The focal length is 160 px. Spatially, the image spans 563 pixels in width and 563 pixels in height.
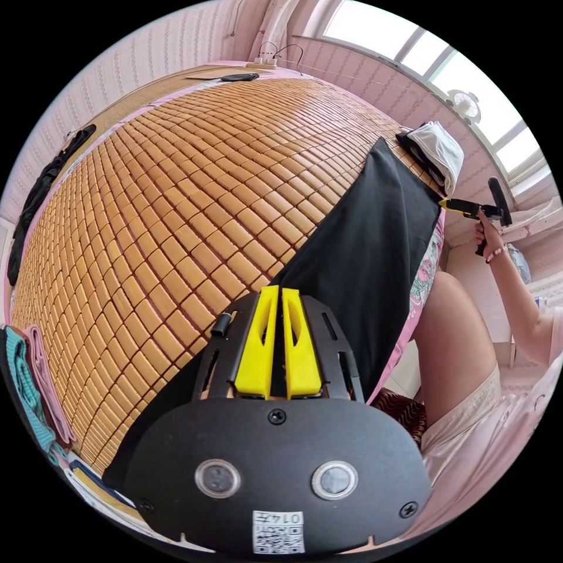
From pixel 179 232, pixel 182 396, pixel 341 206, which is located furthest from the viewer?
pixel 341 206

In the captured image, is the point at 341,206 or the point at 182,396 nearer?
the point at 182,396

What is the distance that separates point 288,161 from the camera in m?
0.297

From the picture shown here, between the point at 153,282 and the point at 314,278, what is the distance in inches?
9.86

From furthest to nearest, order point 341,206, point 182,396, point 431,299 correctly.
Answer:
point 431,299
point 341,206
point 182,396

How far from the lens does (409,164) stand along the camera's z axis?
42.7 centimetres

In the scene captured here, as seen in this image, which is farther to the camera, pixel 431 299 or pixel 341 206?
pixel 431 299

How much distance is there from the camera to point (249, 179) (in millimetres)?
276

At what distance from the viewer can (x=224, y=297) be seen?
0.747 feet

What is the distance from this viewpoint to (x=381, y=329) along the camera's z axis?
24.4 cm

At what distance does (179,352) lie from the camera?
0.650 feet

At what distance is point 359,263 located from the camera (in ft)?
0.865

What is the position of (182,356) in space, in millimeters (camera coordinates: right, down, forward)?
(-146, 97, 198)

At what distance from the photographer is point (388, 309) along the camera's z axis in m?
0.253

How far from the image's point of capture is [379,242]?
0.933ft

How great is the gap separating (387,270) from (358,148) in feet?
1.306

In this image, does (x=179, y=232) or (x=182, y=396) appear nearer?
(x=182, y=396)

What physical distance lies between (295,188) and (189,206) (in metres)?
0.200

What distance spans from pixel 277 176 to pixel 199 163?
17.5 cm

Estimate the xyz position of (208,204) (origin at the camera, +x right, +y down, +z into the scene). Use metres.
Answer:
(-0.133, -0.145, 0.252)

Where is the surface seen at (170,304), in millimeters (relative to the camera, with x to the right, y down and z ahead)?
(-168, 24, 210)

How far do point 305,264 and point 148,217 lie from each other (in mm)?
300

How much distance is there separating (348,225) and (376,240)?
64 mm
